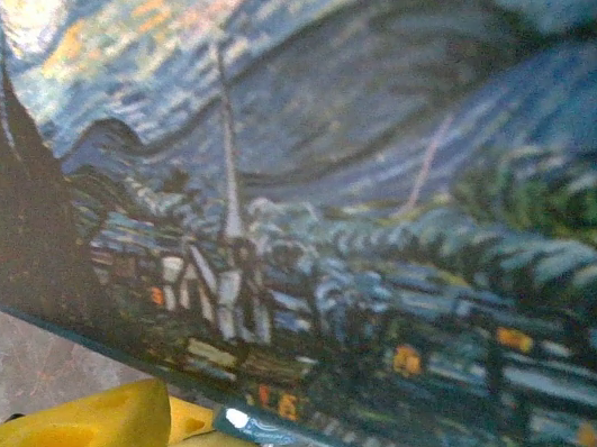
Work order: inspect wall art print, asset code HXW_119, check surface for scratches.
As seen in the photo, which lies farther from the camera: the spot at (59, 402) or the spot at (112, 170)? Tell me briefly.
Farther: the spot at (59, 402)
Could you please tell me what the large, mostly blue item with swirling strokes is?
A print of The Starry Night
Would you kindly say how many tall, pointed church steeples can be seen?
One
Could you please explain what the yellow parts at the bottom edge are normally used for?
They look like gripper fingers, which are normally used for grasping and holding objects.
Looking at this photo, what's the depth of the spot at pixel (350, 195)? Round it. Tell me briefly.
It's 5 centimeters away.
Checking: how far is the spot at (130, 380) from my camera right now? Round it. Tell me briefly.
Depth: 20 centimeters.
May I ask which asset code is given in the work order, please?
HXW_119
